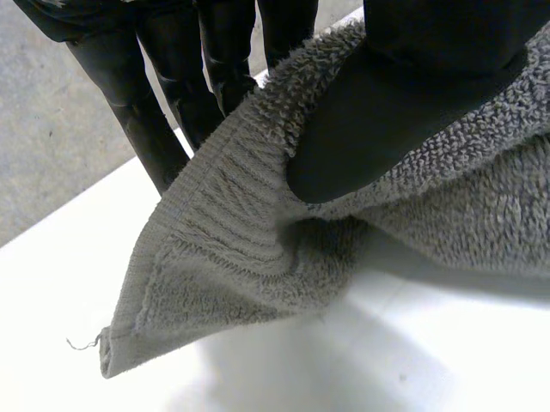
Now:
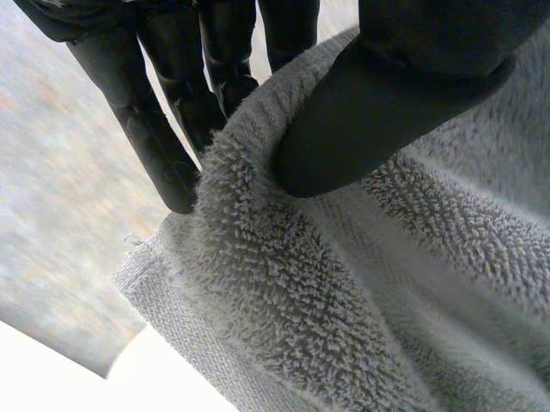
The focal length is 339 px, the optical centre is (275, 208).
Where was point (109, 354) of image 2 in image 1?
out of view
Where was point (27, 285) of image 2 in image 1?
out of view
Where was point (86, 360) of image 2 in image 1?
out of view
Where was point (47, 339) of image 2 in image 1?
out of view
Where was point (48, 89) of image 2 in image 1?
out of view
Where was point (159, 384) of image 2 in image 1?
out of view
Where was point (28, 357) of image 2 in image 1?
out of view
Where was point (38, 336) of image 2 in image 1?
out of view
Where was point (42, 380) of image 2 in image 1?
out of view
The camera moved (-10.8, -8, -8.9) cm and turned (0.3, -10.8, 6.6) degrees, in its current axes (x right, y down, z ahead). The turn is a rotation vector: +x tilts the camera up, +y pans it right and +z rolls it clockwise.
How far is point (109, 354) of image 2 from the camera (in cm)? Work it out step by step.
Same point in image 1: out of view, so can't triangulate
Estimated depth ≈ 64.6 cm
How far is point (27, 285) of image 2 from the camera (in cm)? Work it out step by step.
Same point in image 1: out of view, so can't triangulate
Estimated depth ≈ 56.4 cm
